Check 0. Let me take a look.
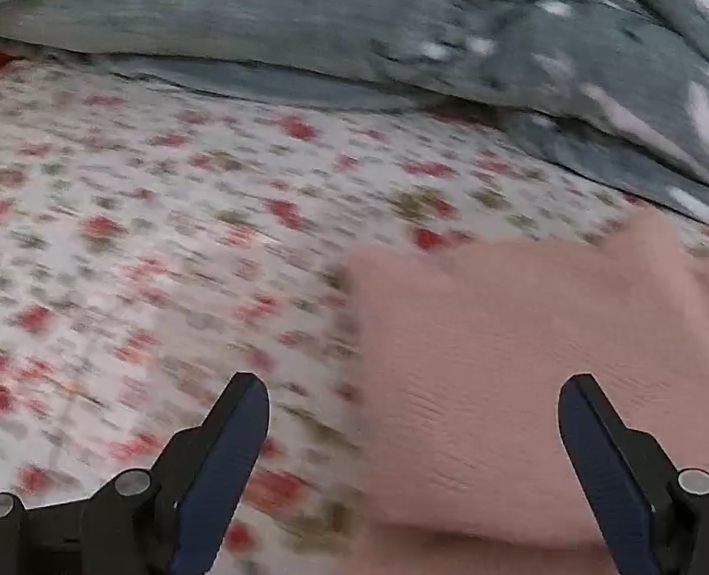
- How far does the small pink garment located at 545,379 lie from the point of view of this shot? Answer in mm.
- 200 millimeters
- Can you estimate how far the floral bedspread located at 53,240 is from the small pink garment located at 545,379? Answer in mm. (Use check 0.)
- 288 millimeters
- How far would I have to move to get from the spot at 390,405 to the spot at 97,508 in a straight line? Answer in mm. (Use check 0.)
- 128 millimeters
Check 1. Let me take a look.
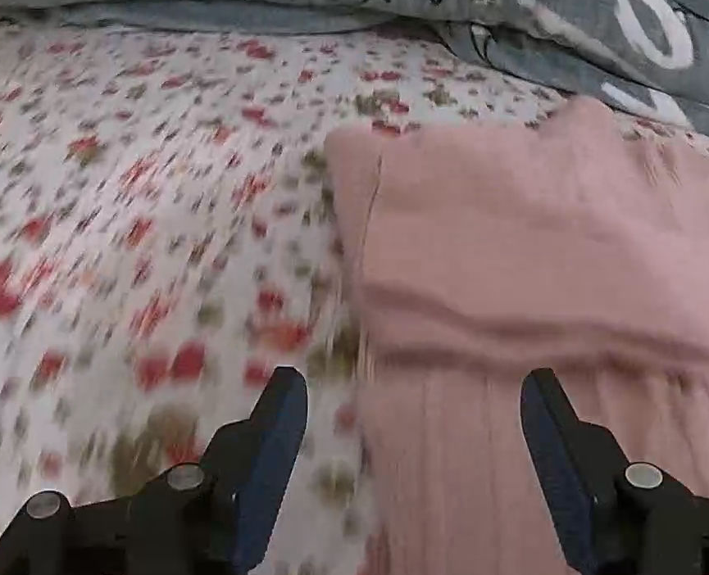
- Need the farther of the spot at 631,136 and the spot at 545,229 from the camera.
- the spot at 631,136
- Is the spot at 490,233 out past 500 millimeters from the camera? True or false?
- false
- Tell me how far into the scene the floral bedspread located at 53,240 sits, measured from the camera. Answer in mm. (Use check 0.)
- 276 millimeters
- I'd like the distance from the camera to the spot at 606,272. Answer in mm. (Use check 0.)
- 280 millimeters
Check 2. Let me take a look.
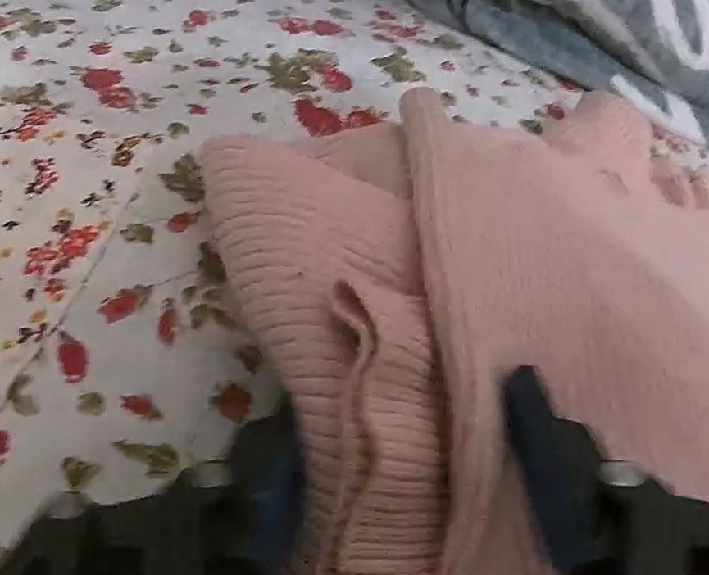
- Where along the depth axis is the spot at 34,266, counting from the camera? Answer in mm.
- 114 millimeters
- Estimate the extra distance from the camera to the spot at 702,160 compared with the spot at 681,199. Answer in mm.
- 70 millimeters
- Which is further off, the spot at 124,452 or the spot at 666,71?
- the spot at 666,71
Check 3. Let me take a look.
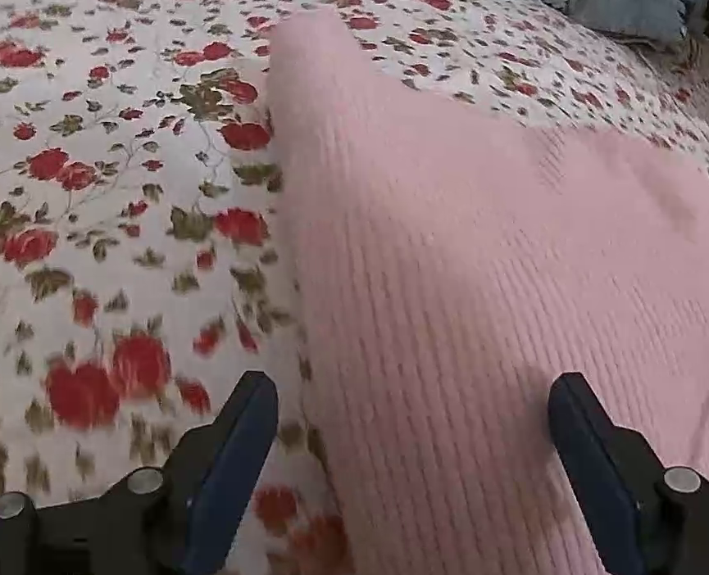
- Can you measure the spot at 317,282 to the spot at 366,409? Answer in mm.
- 42 millimeters
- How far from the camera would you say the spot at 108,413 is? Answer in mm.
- 135 millimeters
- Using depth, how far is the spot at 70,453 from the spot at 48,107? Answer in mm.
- 163 millimeters
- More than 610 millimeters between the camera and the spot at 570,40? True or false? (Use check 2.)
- false
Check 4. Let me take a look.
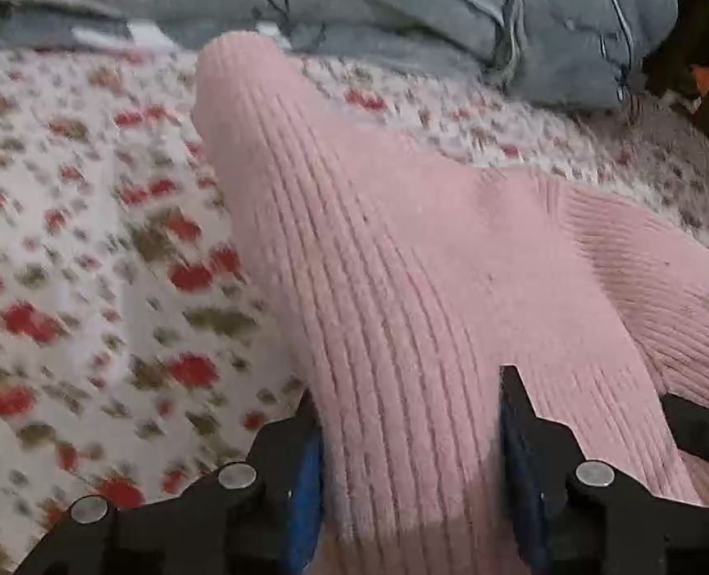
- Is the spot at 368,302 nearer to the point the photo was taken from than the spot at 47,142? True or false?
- true
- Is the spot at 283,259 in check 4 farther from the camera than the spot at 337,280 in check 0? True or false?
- false
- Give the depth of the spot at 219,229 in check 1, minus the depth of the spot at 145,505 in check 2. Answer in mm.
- 172 millimeters
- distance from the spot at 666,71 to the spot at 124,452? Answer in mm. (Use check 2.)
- 366 millimeters
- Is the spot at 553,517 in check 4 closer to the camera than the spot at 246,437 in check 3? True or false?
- true
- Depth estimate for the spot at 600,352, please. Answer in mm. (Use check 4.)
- 160 millimeters
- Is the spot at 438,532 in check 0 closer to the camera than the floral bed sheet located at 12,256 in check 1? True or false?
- true
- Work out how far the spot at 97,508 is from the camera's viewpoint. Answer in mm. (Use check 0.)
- 71 millimeters
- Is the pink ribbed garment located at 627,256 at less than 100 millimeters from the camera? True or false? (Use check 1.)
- false
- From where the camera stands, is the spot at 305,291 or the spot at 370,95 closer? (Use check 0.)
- the spot at 305,291
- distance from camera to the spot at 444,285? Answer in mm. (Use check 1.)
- 202 millimeters
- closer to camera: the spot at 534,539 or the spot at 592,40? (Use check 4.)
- the spot at 534,539
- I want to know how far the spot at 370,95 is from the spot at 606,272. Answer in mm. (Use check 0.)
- 243 millimeters
